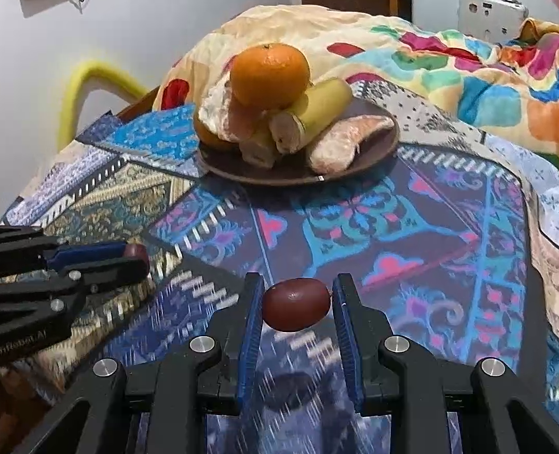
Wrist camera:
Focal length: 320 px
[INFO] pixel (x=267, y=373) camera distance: 152 mm
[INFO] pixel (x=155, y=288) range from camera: 201 mm
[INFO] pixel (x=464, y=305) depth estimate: 160 mm
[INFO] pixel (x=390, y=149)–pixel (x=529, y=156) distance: 312 mm
